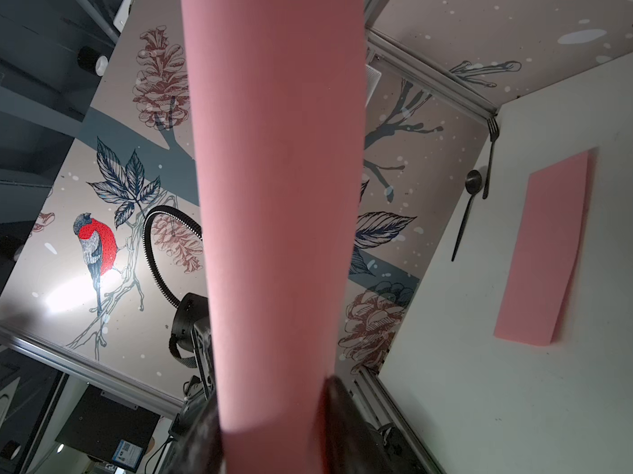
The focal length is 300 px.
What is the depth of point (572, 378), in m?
0.378
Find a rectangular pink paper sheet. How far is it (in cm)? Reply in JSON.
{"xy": [549, 230], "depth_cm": 49.0}
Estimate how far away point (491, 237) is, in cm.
60.0
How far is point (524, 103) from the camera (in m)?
0.678
